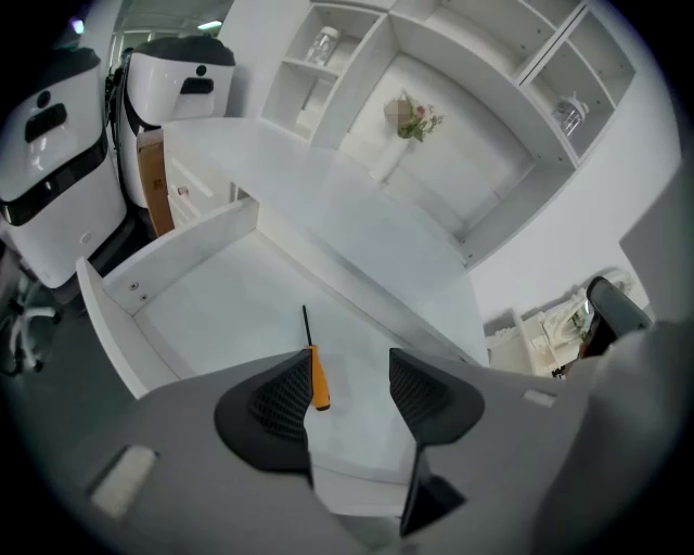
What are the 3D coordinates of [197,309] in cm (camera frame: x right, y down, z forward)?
(-24.3, 5.6, 20.5)

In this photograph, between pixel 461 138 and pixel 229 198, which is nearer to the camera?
pixel 229 198

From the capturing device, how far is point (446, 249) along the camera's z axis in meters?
0.496

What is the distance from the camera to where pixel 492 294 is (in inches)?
20.13

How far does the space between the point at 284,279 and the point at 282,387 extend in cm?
28.1

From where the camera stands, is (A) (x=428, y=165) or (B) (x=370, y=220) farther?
(A) (x=428, y=165)

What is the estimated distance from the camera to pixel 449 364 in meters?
0.063

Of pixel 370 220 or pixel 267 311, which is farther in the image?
pixel 370 220

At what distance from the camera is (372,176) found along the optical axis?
531 millimetres

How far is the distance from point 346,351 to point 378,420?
15.0 centimetres

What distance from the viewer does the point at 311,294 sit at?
0.332 metres

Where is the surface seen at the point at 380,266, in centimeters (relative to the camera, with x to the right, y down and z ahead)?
(4.9, -1.3, 25.8)

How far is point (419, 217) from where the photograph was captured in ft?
1.759

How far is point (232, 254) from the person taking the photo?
0.932 feet

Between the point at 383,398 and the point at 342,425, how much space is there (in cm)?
9.8

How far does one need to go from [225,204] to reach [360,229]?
26.8 centimetres

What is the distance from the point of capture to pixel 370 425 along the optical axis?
0.235 meters

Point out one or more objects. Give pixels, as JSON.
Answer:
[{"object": "screwdriver", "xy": [319, 379]}, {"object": "drawer", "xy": [163, 265]}]
